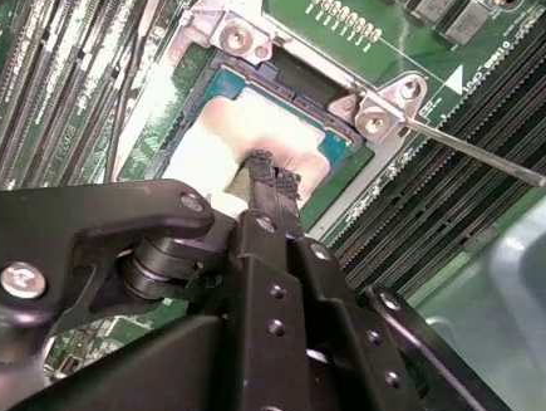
Please tell me the depth of the long rod at (498, 161) as seen from the camera.
Answer: 0.115 metres
Between the point at (170, 230) and the long rod at (498, 161), how far is it?
Answer: 0.073 metres
Estimate the camera's range to the point at (28, 378).
Answer: 0.065 metres
is the point at (156, 250) further away than 0.17 metres from cam
(yes/no)
Answer: No
Looking at this photo, what's the depth of the point at (294, 177)?
Answer: 0.153 metres
